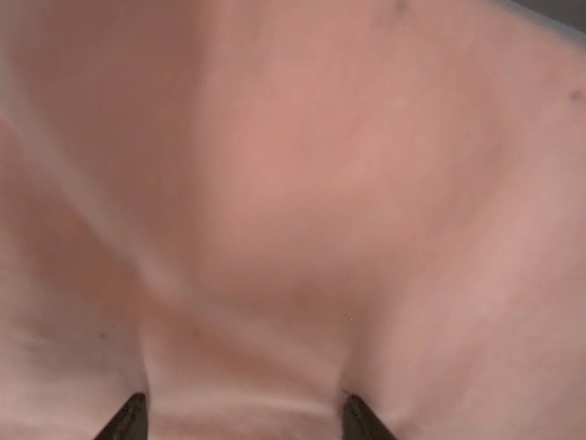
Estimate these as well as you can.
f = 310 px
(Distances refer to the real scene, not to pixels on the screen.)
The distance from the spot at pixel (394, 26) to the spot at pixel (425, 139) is 0.024 metres.
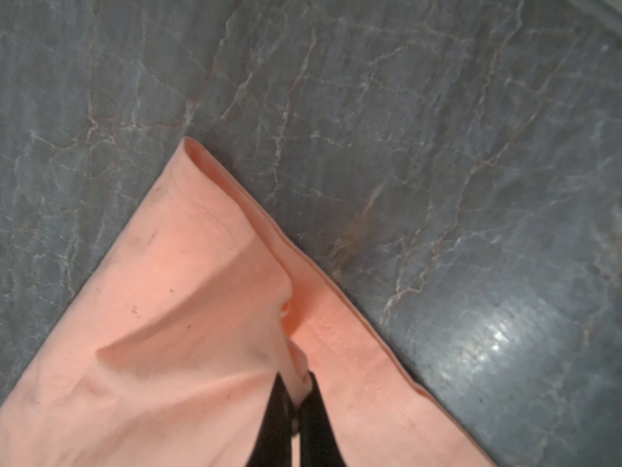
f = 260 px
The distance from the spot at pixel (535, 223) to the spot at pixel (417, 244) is 0.042 metres.
